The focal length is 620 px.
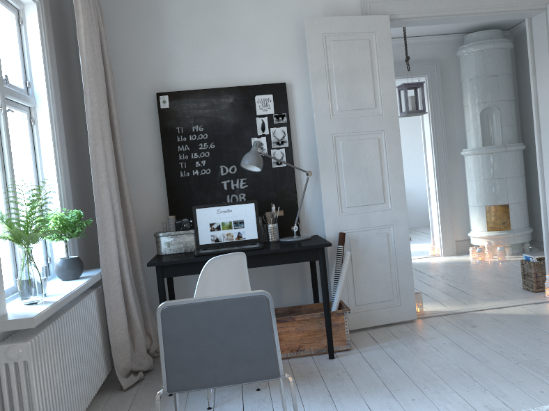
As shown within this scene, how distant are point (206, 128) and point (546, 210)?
9.55 feet

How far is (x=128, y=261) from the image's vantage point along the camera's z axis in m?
4.12

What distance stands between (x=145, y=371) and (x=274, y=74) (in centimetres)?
232

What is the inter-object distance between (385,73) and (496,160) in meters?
3.25

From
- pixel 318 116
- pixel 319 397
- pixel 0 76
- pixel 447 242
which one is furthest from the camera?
pixel 447 242

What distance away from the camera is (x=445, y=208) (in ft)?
25.6

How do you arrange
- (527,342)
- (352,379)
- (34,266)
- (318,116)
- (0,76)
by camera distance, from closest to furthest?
1. (34,266)
2. (0,76)
3. (352,379)
4. (527,342)
5. (318,116)

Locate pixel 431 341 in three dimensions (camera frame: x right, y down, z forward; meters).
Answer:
(1.06, 0.92, 4.13)

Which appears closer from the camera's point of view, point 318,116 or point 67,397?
point 67,397

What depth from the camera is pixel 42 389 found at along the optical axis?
260 centimetres

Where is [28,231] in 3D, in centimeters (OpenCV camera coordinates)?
(-109, 12, 279)

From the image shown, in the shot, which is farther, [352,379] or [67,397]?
[352,379]

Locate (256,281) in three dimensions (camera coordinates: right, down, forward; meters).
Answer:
(-0.13, 0.58, 4.69)

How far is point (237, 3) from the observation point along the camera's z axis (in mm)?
4602

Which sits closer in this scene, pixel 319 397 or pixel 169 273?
pixel 319 397

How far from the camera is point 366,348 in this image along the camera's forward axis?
4140 mm

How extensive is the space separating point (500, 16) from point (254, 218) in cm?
257

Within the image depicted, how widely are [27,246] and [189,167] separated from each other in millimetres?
1885

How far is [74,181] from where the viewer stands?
410cm

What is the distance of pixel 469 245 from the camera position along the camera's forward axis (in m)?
7.90

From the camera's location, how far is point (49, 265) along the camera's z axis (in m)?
3.67

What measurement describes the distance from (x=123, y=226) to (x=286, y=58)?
1.73m

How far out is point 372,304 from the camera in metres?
4.63
